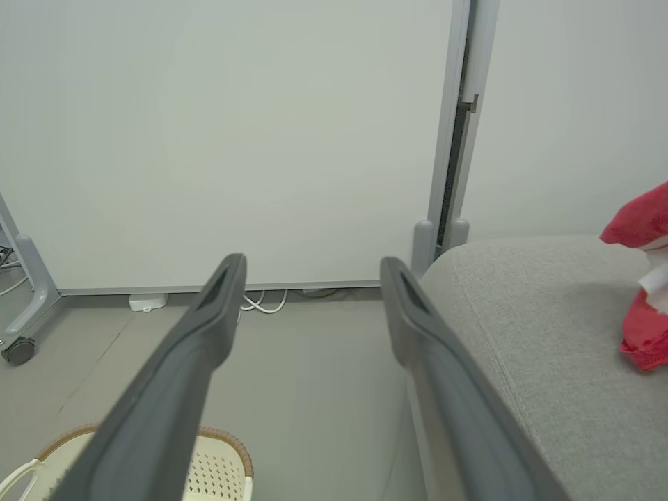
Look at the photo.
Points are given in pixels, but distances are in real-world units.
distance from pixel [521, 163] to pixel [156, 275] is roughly eighty-eight centimetres
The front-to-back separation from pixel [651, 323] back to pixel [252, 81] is thirty-five centimetres.
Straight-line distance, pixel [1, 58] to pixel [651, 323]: one hundred one centimetres.
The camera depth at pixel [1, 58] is fifty-seven centimetres.
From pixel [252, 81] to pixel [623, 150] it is seventy-five centimetres.
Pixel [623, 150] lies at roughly seventy centimetres from the camera.
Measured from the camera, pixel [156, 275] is eighty-three centimetres away.
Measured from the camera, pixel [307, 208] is seventy-five centimetres away.
